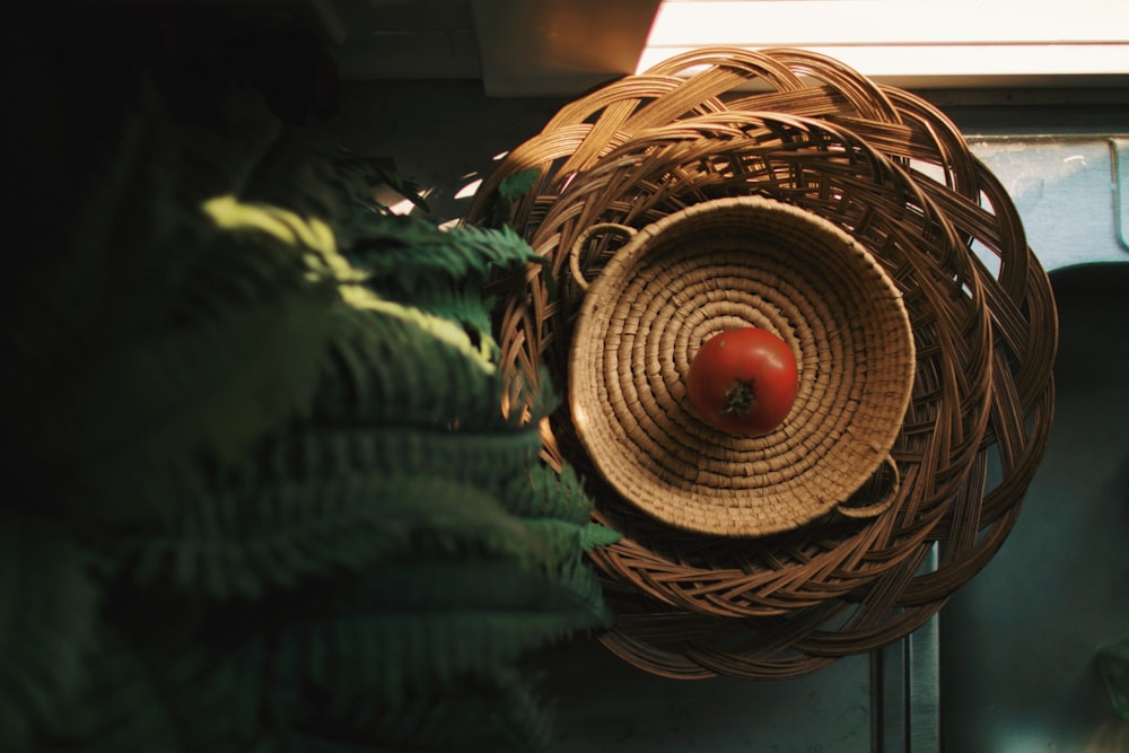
The small woven bowl or pixel (501, 627), farther from camera?
=> small woven bowl
The red tomato or pixel (467, 393), farther from camera?
=> red tomato
How far away from the viewer does the large wicker basket at pixel (942, 297) sit, in centimetres? Number only.
=> 65.3
How far back from the lens is pixel (929, 429), in centimetres? Number only.
=> 66.3
How far apart are the basket handle at pixel (585, 239) and the small woven bowl at pixel (708, 301) in real space, point to point, in centimetres? Number only.
=> 12.1
From this vantage point, how far off is the basket handle at pixel (585, 239), in centimetres? Number only.
=> 61.3
what is distance of pixel (588, 178) to the camera
[centimetres] Number only.
=> 60.1
Estimate the distance that separates the large wicker basket at pixel (942, 297) and the red tomato at pixel (743, 382). [centimetres] Number only.
=> 15.3
